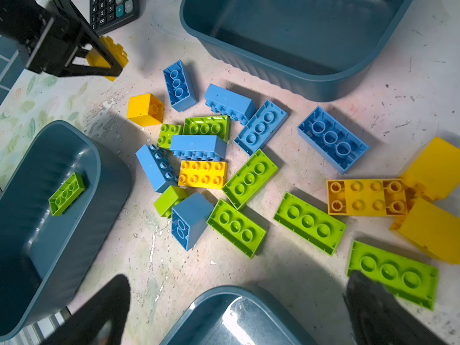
(1) If the picture were mirrored top-to-bottom, would the green brick at (409, 278) then sit nearer the top edge than the yellow brick at (201, 173)?
Solution: yes
(2) Tap the blue brick at (323, 132) on its right side, camera view. Does the blue brick at (323, 132) end up farther or closer, relative to the green brick at (409, 278)?
Solution: farther
(3) If you flipped this picture across its vertical axis, on which side of the green brick at (409, 278) would the blue brick at (323, 132) be: left or right?
Solution: right
(4) Scanning the photo from top to bottom, do you reach the yellow brick at (201, 173) after the green brick at (409, 278)?
Solution: no
